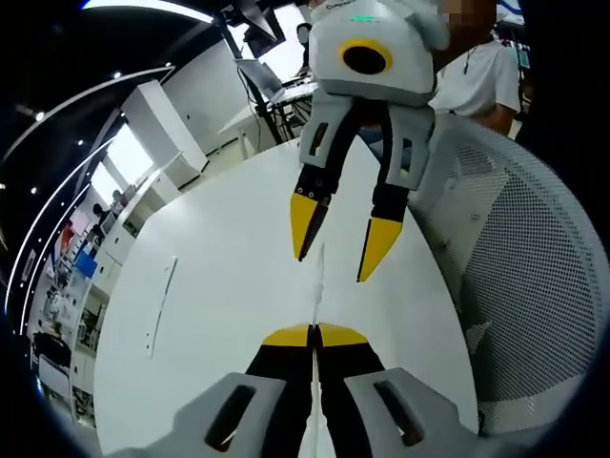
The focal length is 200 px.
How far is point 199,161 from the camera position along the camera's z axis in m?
3.73

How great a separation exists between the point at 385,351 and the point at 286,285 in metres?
0.18

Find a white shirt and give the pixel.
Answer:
(486, 76)

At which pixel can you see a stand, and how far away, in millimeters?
(262,72), 748 millimeters

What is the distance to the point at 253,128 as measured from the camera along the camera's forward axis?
7.305 ft

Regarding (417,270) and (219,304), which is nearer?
(417,270)

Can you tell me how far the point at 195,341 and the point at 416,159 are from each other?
41.5 centimetres

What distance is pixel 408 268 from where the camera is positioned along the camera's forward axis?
250 mm

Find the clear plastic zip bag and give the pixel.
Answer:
(316, 286)

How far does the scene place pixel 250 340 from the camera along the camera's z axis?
0.26 metres

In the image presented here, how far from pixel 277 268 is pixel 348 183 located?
0.748ft

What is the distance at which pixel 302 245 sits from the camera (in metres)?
0.16

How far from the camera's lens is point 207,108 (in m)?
3.55

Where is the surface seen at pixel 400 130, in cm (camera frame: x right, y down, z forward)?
(6.0, -6.7, 11.5)

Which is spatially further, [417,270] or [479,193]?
[417,270]

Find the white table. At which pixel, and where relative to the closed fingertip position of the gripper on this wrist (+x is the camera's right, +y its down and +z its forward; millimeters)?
(219,277), offset (-183, 45, 248)

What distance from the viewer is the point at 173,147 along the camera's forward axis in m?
3.09

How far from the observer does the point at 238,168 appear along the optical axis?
2.444ft

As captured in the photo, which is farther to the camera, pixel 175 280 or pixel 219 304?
pixel 175 280

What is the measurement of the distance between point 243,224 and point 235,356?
0.980ft

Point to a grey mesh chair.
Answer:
[515, 267]

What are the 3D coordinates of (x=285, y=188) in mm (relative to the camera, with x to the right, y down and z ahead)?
(-64, -104, 497)
